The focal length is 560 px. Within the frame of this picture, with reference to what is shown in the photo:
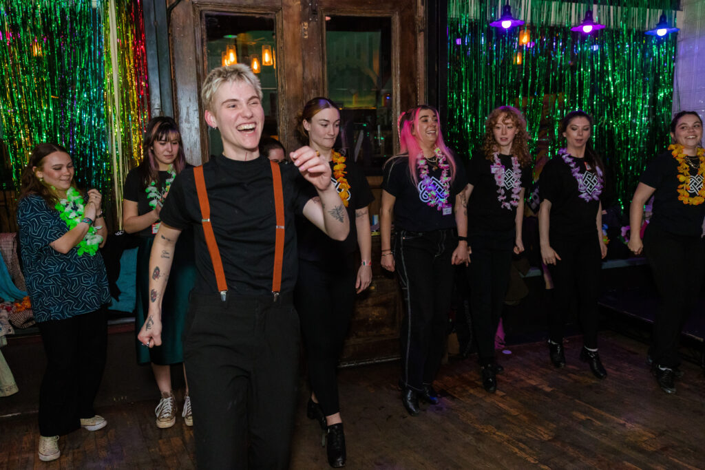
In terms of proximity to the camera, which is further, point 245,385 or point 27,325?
point 27,325

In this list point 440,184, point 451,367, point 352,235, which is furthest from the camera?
point 451,367

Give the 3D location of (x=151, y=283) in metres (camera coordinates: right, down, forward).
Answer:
(-0.65, 0.16, 1.83)

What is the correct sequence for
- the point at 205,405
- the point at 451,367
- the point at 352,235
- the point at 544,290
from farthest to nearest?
the point at 544,290 → the point at 451,367 → the point at 352,235 → the point at 205,405

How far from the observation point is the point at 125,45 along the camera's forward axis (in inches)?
142

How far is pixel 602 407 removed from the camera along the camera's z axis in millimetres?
3096

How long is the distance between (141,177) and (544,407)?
247 cm

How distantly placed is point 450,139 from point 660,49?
2.34 metres

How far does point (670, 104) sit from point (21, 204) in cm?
535

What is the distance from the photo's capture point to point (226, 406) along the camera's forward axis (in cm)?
161

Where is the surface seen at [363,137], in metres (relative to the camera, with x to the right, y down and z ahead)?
(0.08, -0.72, 4.15)

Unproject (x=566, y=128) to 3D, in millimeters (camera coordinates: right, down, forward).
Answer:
(1316, -657, 3453)

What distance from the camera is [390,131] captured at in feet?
13.6

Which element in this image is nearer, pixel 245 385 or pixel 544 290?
pixel 245 385

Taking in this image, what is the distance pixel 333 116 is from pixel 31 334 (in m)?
2.18

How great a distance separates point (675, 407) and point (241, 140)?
282cm

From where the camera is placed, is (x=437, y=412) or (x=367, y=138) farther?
(x=367, y=138)

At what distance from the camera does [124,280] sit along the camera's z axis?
3.40 metres

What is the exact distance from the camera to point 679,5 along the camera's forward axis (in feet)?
16.9

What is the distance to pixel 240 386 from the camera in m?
1.65

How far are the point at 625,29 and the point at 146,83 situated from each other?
13.7 ft

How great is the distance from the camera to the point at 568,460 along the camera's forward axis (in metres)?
2.54

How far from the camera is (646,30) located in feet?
16.8
